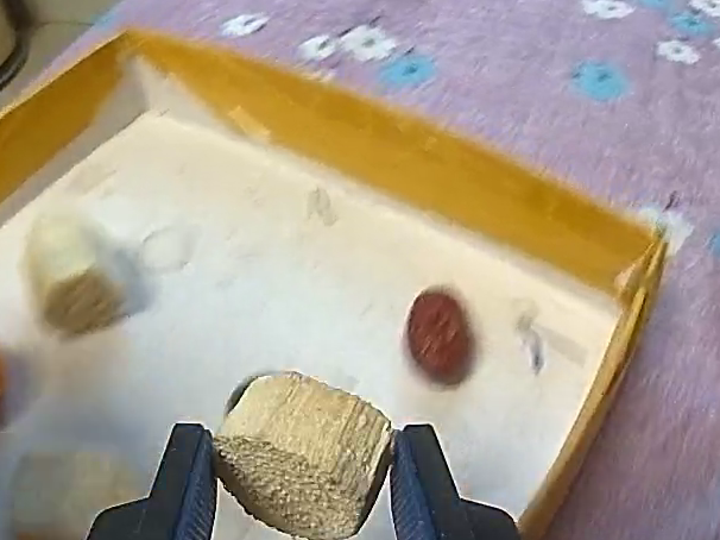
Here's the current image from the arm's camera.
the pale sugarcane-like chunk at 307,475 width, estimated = 2.7 centimetres
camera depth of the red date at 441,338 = 20.4 centimetres
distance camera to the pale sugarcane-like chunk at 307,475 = 10.6 centimetres
